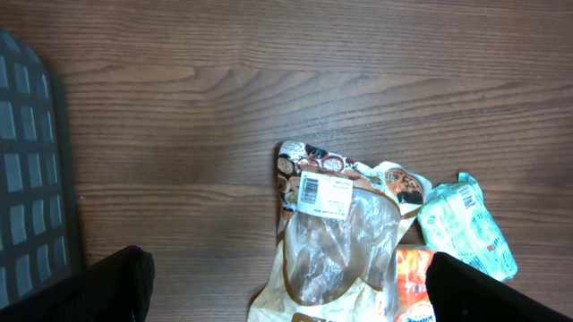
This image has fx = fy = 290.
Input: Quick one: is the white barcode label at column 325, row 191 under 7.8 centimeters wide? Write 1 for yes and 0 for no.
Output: 1
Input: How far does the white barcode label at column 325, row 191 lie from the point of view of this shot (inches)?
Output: 10.6
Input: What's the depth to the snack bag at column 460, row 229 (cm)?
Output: 31.3
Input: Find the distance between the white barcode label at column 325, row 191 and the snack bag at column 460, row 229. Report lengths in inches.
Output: 6.5
